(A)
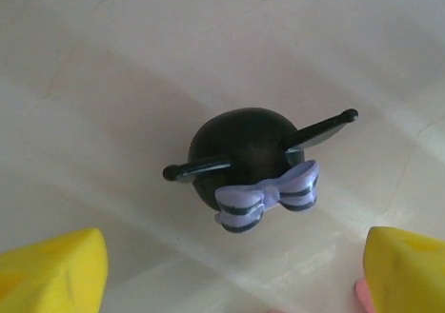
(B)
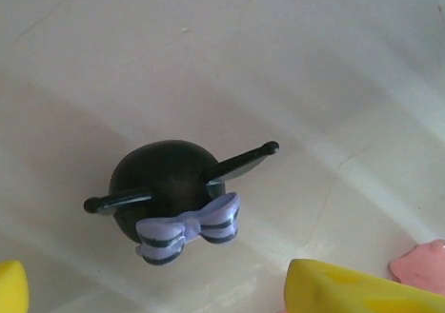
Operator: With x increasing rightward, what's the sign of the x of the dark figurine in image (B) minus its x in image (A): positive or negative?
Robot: negative
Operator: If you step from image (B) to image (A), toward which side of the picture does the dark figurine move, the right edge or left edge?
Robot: right edge
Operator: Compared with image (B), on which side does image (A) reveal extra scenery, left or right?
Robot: left
